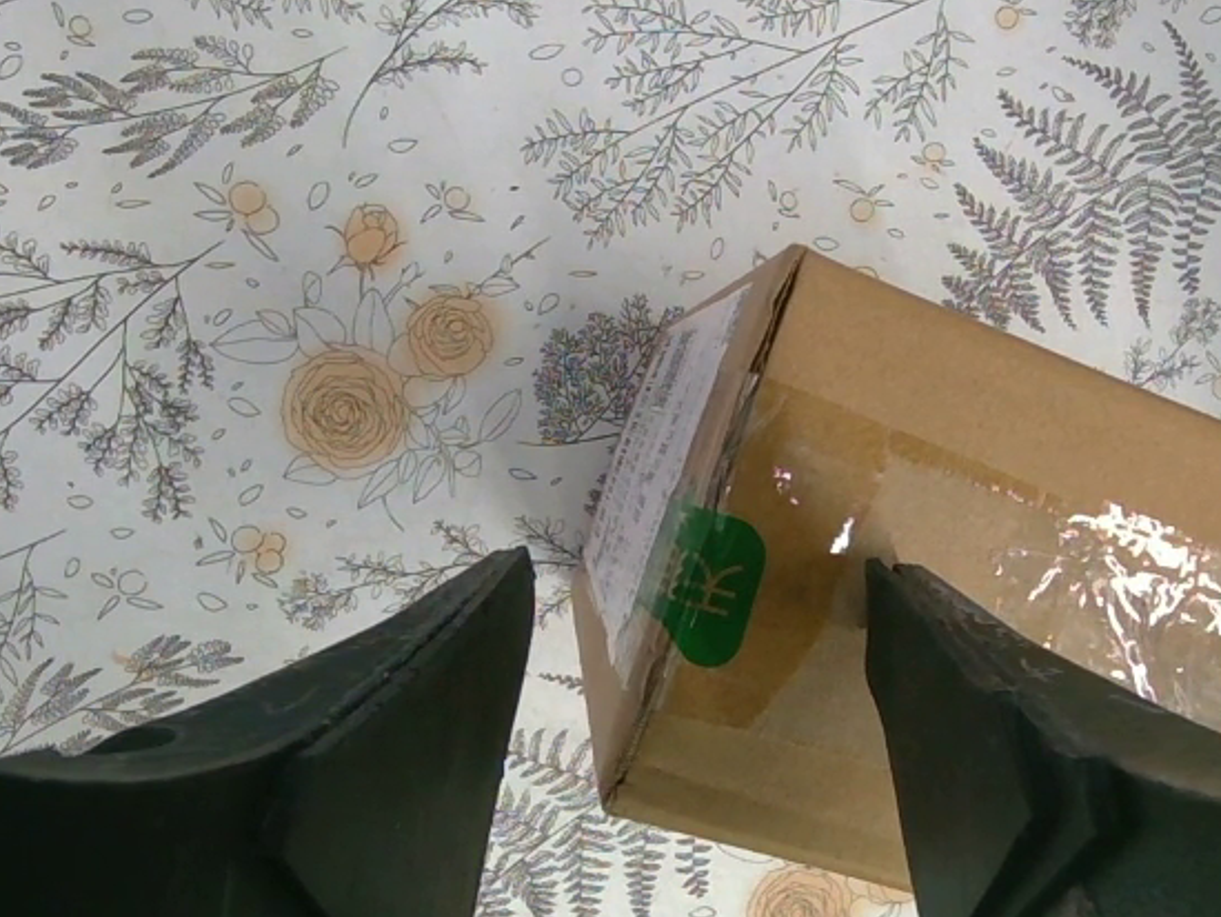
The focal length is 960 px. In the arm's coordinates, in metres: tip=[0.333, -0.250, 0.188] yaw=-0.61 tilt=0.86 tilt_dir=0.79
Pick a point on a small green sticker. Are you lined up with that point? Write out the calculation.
Small green sticker: at (700, 605)
Spot straight below the gripper: (694, 585)
Gap right in the picture ~ 0.000 m
Gap up in the picture ~ -0.002 m
Picture right, in the arm's axes = (cos(yaw), sin(yaw)) = (cos(-0.61), sin(-0.61)) = (0.820, -0.573)
Picture up, in the arm's axes = (-sin(yaw), cos(yaw)) = (0.573, 0.820)
Move = gap right * picture right + gap up * picture up = 0.000 * (0.820, -0.573) + (-0.002) * (0.573, 0.820) = (-0.001, -0.002) m
Goal = tip + move = (0.333, -0.250) + (-0.001, -0.002) = (0.332, -0.252) m
Distance to move = sqrt((-0.001)**2 + (-0.002)**2) = 0.002 m
Lined up (within 0.02 m)? 0.002 < 0.02, so yes
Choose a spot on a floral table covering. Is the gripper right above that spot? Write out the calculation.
Floral table covering: at (256, 200)
Spot straight below the gripper: (694, 585)
Gap right in the picture ~ -0.108 m
Gap up in the picture ~ 0.097 m
Picture right, in the arm's axes = (cos(yaw), sin(yaw)) = (cos(-0.61), sin(-0.61)) = (0.820, -0.573)
Picture up, in the arm's axes = (-sin(yaw), cos(yaw)) = (0.573, 0.820)
Move = gap right * picture right + gap up * picture up = -0.108 * (0.820, -0.573) + 0.097 * (0.573, 0.820) = (-0.033, 0.141) m
Goal = tip + move = (0.333, -0.250) + (-0.033, 0.141) = (0.300, -0.109) m
Distance to move = sqrt((-0.033)**2 + 0.141**2) = 0.145 m
Lined up (within 0.02 m)? 0.145 >= 0.02, so no
